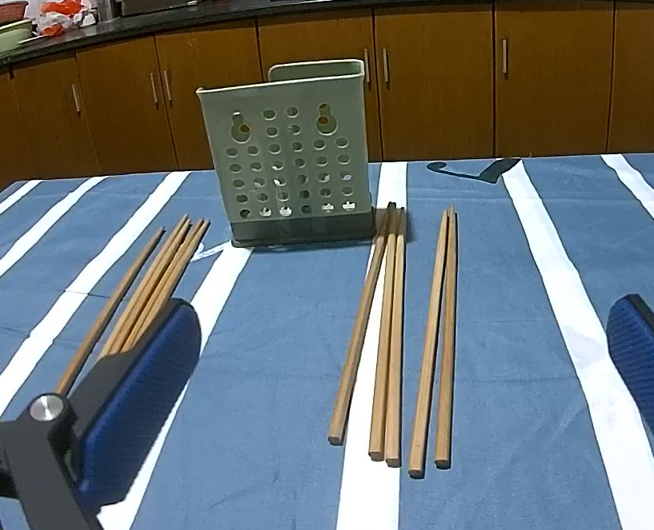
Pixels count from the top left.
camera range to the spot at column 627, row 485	18.8 centimetres
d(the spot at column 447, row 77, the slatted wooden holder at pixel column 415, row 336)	not visible
